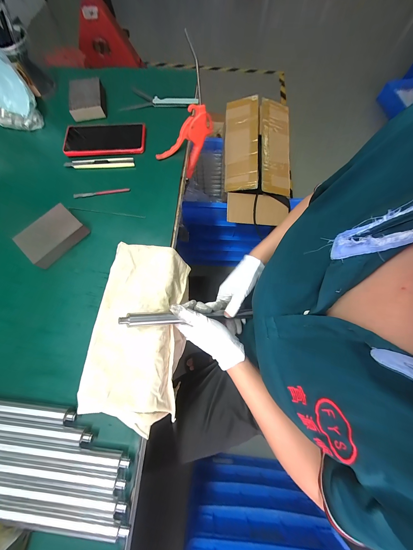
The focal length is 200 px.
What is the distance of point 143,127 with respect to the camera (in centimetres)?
40.8

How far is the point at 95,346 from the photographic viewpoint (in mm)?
282

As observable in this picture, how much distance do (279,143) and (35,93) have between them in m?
0.618

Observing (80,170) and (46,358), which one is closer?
(46,358)

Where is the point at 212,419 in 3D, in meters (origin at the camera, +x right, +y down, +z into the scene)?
(0.012, 0.277, 0.384)

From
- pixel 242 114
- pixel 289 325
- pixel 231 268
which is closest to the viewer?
pixel 289 325

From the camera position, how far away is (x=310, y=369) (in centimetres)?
19.6

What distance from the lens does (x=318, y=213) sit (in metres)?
0.244

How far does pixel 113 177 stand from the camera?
39.6 centimetres

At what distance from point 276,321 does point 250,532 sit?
67.8cm

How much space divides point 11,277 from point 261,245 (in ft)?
1.406

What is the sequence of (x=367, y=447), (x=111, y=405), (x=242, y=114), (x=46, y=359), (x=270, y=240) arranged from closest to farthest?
1. (x=367, y=447)
2. (x=111, y=405)
3. (x=46, y=359)
4. (x=270, y=240)
5. (x=242, y=114)

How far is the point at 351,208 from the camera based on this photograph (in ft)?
0.645

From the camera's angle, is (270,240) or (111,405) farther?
(270,240)

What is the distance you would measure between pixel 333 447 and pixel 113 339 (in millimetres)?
275

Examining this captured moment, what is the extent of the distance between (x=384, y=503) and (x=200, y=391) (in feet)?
1.133

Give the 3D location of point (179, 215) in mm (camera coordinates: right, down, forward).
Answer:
(-51, -111, 373)

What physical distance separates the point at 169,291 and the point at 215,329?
0.312 ft

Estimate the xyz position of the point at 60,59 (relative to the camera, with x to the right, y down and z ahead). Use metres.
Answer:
(-0.776, -1.145, 1.061)

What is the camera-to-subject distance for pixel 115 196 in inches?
14.70

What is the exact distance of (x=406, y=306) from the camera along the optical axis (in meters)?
0.151

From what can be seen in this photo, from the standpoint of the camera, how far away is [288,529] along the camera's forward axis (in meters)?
0.530

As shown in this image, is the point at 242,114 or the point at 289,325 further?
the point at 242,114
